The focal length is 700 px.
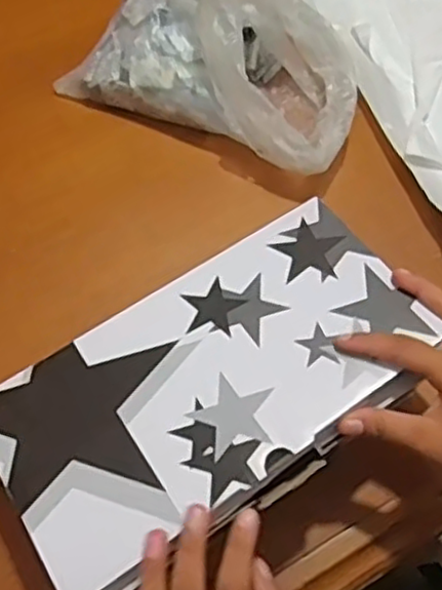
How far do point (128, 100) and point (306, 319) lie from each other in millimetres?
305

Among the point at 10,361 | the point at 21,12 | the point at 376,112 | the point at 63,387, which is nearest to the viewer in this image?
the point at 63,387

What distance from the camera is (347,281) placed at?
0.479 metres

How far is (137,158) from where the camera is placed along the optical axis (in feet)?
2.134

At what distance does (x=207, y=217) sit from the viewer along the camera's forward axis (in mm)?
633

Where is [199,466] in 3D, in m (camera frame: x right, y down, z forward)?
(-0.013, 0.102, 0.426)

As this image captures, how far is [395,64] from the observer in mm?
671

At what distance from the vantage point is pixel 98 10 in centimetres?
73.6

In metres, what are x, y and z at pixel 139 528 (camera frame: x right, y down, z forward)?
(-0.046, 0.133, 0.410)

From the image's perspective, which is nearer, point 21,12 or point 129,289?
point 129,289

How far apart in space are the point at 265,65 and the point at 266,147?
0.420 feet

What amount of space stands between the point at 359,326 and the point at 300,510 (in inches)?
6.24

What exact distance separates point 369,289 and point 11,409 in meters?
0.245

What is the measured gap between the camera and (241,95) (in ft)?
1.947

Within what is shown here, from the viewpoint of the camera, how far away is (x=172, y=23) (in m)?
0.640

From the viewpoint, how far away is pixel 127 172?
0.645m

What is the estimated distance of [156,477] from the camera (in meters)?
0.426

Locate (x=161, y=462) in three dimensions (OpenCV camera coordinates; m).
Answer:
(-0.035, 0.100, 0.430)

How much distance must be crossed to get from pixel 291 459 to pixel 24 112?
440 mm

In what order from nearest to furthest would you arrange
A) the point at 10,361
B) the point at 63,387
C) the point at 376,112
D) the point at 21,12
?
the point at 63,387
the point at 10,361
the point at 376,112
the point at 21,12

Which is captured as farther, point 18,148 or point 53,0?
point 53,0

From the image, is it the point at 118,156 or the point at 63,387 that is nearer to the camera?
the point at 63,387

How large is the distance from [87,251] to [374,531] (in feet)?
1.074
